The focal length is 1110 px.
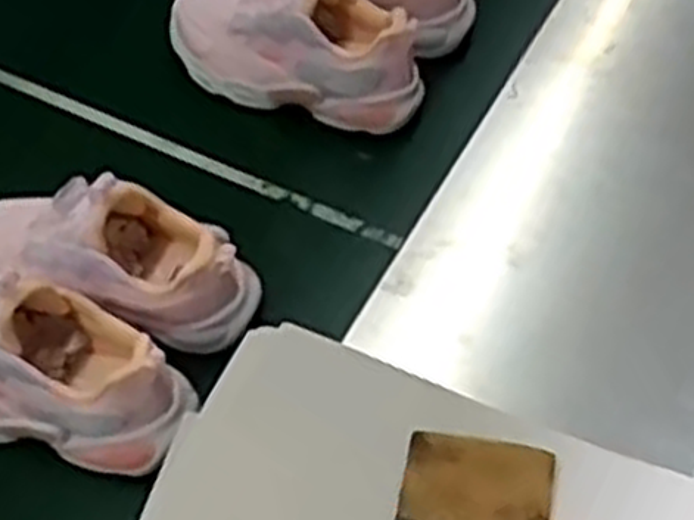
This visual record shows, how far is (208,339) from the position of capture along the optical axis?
2.349 feet

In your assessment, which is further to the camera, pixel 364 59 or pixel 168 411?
pixel 364 59

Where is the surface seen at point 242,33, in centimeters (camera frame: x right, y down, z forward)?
(-7.5, -16.6, 83.6)

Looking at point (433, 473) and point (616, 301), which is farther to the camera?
point (616, 301)

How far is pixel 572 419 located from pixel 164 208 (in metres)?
0.287

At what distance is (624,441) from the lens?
2.131ft

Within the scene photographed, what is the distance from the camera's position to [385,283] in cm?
73.4

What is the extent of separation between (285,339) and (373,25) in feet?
1.051

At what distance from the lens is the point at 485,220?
0.744 meters

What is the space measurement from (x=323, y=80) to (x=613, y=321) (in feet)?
0.906

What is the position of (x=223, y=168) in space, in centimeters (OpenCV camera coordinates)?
(-9.0, -6.6, 83.3)

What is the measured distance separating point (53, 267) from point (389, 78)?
0.266 m

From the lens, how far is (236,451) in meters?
0.591

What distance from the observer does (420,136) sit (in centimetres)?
88.4

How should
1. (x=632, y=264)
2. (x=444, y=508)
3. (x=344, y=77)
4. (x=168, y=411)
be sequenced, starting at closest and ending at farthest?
1. (x=444, y=508)
2. (x=168, y=411)
3. (x=632, y=264)
4. (x=344, y=77)

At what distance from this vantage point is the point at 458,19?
86.8 centimetres

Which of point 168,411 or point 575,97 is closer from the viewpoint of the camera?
point 168,411

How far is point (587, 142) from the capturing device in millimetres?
781

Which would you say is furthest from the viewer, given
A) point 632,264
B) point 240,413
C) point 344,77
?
point 344,77

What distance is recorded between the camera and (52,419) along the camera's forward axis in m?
0.661

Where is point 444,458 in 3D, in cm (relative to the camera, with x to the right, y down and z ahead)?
(4.8, 9.8, 53.5)

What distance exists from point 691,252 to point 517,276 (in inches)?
5.02

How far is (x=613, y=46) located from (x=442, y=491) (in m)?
0.459
